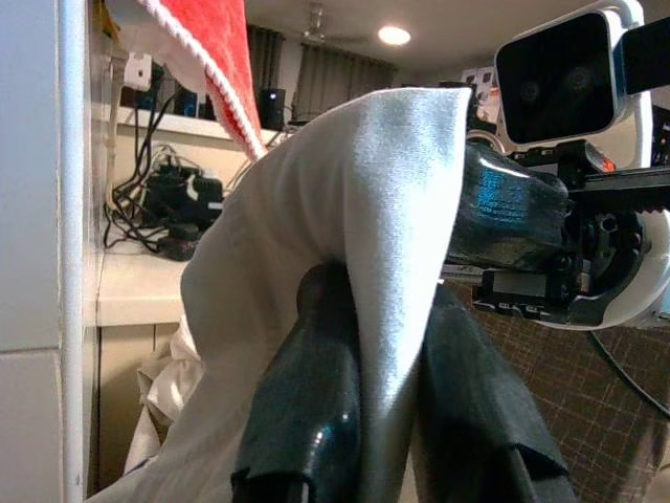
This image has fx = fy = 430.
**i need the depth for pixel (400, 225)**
about 6.8cm

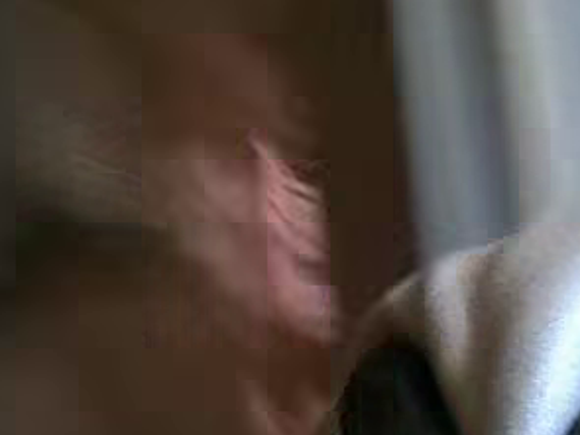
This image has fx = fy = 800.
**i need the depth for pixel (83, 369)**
about 85.2cm

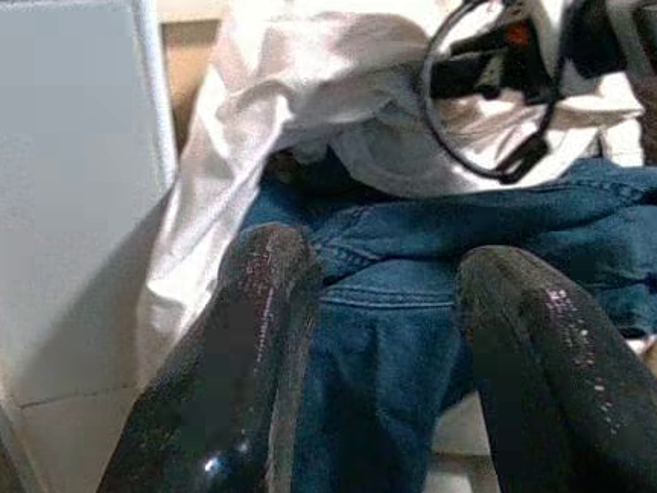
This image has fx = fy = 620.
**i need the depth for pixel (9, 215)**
about 34.2cm

